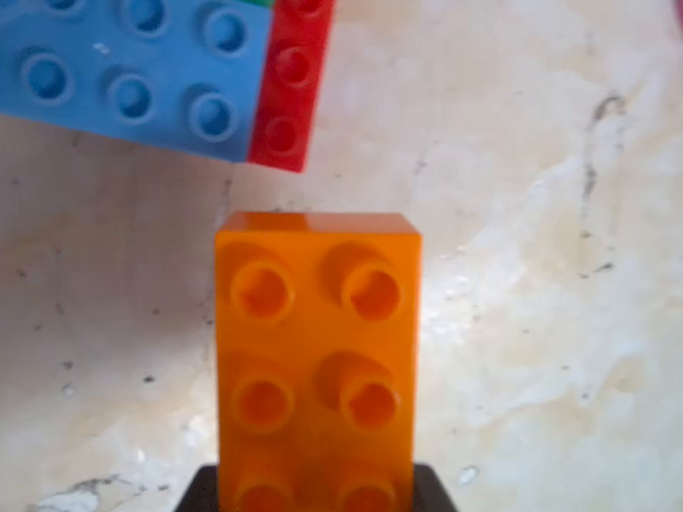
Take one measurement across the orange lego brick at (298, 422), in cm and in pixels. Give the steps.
True size ≈ 2.9 cm
Opposite edges: (219, 421), (412, 424)
Size in pixels = sqrt((412 - 219)^2 + (424 - 421)^2) = 193 px
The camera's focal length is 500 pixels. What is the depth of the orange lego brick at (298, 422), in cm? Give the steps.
Depth = focal length * true size / size in pixels = 500 * 2.9 / 193 = 7.5 cm
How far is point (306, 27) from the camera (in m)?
0.123
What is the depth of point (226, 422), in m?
0.076
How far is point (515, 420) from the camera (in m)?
0.170
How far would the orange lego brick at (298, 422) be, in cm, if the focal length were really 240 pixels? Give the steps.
Depth = focal length * true size / size in pixels = 240 * 2.9 / 193 = 3.6 cm
